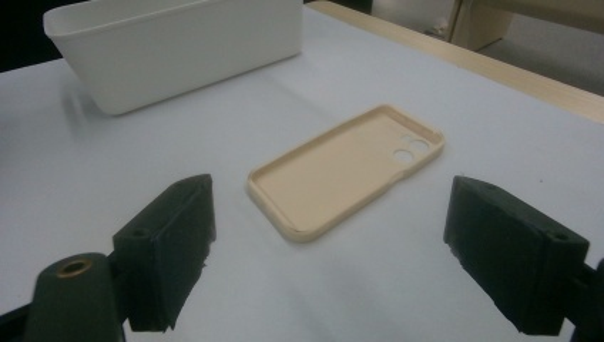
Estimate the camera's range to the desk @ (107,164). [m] 0.288 m
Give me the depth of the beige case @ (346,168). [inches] 10.5 in
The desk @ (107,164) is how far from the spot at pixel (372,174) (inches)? 9.5 in
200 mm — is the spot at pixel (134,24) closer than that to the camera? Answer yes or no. no
